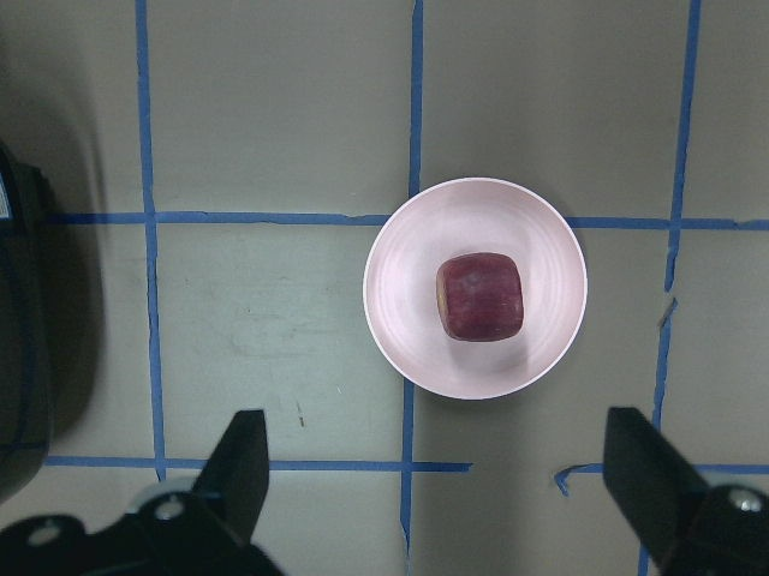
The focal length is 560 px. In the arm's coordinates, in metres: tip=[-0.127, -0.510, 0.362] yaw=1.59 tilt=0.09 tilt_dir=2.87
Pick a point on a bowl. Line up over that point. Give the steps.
Bowl: at (469, 215)
Going straight down, the gripper lands at: (406, 282)
Offset right in the image ≈ 0.057 m
Offset up in the image ≈ 0.060 m
Image right, in the arm's axes = (cos(yaw), sin(yaw)) = (cos(1.59), sin(1.59)) = (-0.019, 1.000)
Image up, in the arm's axes = (-sin(yaw), cos(yaw)) = (-1.000, -0.019)
Move = offset right × image right + offset up × image up = 0.057 × (-0.019, 1.000) + 0.060 × (-1.000, -0.019) = (-0.061, 0.056) m
Target = tip + move = (-0.127, -0.510) + (-0.061, 0.056) = (-0.188, -0.454) m
Distance to move = √((-0.061)² + 0.056²) = 0.083 m
Lined up before the move (within 0.02 m)? 0.083 ≥ 0.02, so no
